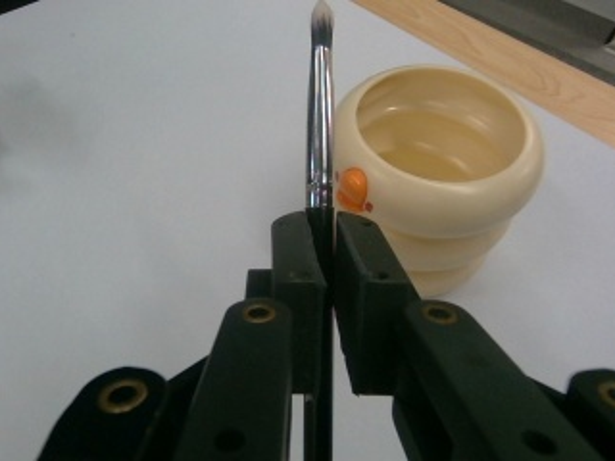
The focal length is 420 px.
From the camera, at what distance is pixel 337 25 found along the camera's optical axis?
0.413 metres

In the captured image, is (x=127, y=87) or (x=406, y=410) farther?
(x=127, y=87)

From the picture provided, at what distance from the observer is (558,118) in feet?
1.111

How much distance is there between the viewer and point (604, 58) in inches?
55.88

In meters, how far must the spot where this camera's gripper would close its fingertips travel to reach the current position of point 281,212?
0.181

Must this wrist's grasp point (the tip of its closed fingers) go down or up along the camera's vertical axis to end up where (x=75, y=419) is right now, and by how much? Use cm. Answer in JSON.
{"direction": "down", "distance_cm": 1.8}

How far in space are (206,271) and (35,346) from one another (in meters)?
0.110

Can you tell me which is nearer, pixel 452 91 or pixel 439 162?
pixel 452 91

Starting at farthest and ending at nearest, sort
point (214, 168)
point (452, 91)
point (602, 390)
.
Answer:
point (214, 168)
point (452, 91)
point (602, 390)

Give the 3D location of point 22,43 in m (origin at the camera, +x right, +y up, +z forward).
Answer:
(-0.288, 0.190, 0.402)

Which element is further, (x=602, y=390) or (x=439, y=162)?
(x=439, y=162)

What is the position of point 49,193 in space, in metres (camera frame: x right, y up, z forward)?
(-0.194, 0.028, 0.300)

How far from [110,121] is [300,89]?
164 millimetres

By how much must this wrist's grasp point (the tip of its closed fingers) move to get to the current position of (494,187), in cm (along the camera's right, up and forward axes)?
(7.7, 2.5, 6.8)

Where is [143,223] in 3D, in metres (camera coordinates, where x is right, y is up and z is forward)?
(-0.115, 0.005, 0.285)

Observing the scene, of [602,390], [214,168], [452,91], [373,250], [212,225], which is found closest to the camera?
[602,390]

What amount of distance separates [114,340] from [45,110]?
0.233 metres

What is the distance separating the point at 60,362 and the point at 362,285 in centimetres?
22.9

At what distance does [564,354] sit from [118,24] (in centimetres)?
47.5

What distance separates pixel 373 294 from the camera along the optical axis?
0.078 meters

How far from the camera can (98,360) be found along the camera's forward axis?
0.235 meters

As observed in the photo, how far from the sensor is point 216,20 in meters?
0.421

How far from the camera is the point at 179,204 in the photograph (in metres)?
0.294

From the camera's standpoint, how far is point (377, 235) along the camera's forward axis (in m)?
0.097

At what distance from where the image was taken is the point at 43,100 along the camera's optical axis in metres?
0.356

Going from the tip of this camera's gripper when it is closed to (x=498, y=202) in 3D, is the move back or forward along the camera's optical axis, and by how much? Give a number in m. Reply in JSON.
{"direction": "forward", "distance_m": 0.070}

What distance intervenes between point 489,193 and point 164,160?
9.26 inches
